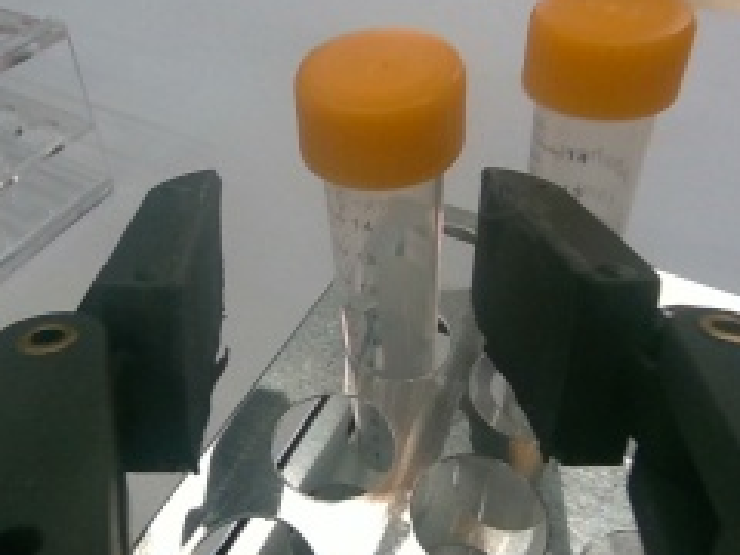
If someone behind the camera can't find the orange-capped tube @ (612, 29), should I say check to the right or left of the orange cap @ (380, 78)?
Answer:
right
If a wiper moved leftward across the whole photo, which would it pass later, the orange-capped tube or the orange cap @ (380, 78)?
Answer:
the orange cap
